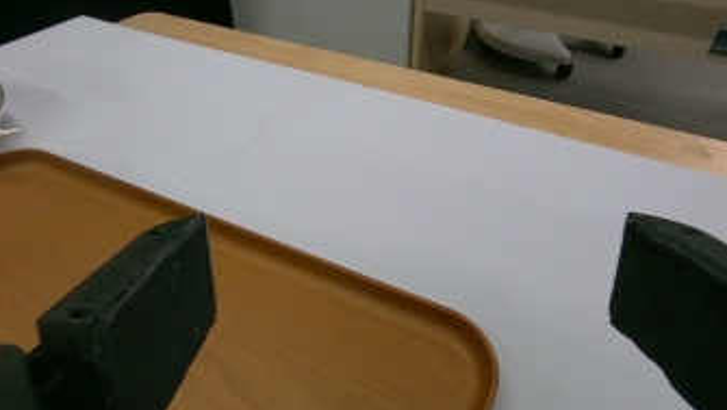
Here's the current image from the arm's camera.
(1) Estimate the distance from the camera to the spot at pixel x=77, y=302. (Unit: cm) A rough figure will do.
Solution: 6
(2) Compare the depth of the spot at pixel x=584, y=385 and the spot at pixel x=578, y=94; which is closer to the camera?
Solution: spot at pixel x=584, y=385
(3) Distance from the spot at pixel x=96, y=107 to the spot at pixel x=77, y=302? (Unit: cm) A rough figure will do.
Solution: 42
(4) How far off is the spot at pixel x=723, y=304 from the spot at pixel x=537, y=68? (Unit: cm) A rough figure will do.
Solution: 181
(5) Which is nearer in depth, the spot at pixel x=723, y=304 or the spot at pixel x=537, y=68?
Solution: spot at pixel x=723, y=304
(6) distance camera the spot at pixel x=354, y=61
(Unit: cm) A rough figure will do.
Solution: 52
